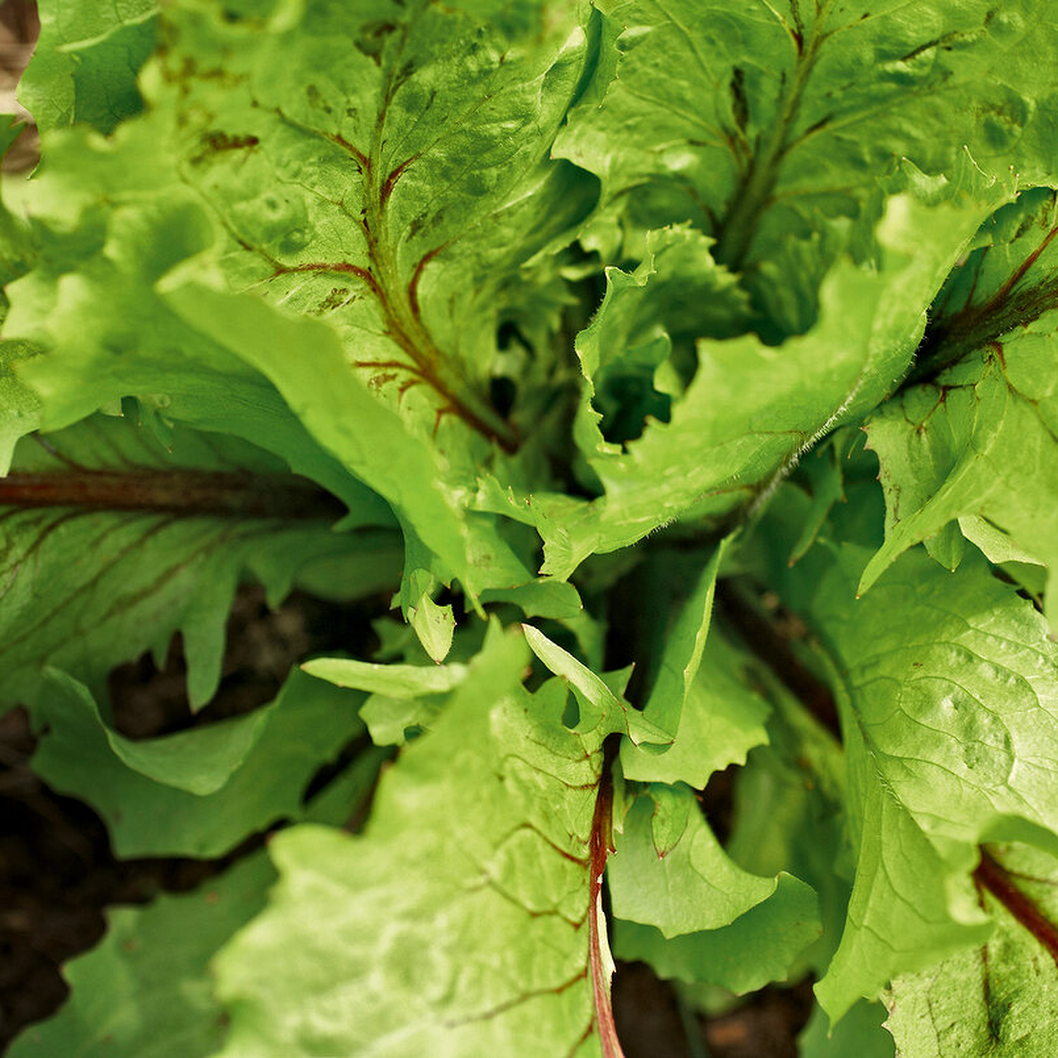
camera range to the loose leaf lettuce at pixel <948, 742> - 28.7 cm
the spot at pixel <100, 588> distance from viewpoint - 33.7 cm
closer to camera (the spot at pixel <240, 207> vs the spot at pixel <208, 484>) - The spot at pixel <240, 207>
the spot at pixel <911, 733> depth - 29.2 cm
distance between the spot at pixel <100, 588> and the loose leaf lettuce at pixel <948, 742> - 16.5 cm
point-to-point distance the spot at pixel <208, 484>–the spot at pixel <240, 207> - 9.6 cm
